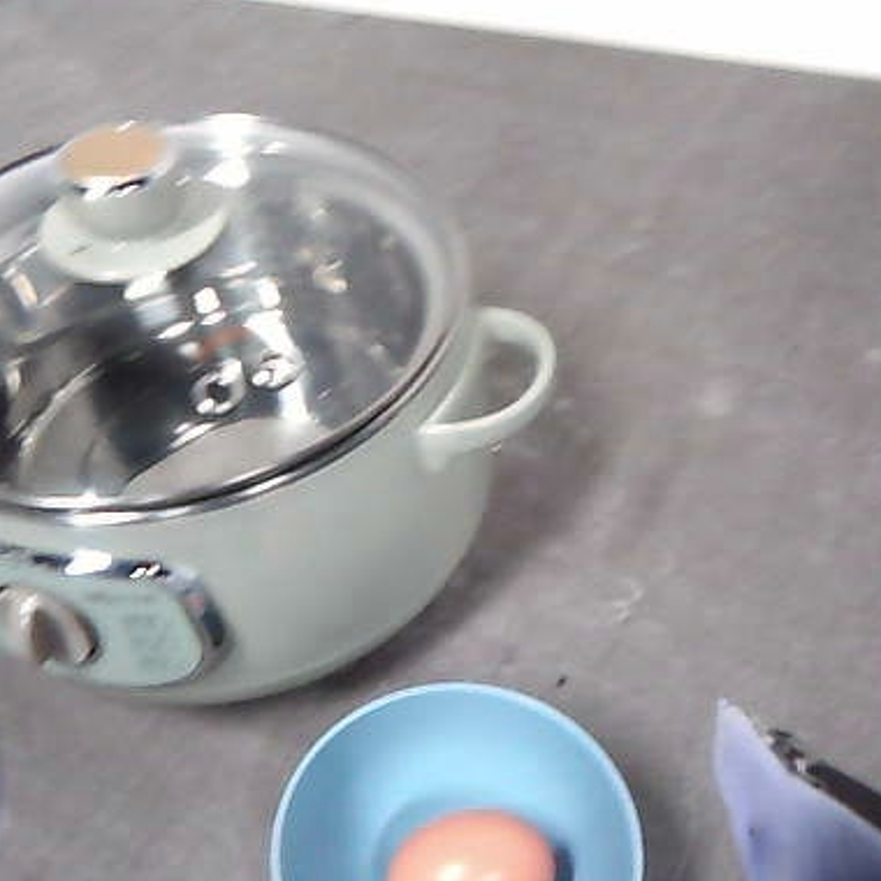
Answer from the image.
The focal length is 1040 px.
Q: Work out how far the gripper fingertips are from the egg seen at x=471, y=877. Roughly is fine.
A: 24cm.
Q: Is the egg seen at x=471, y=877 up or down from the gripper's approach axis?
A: Down.
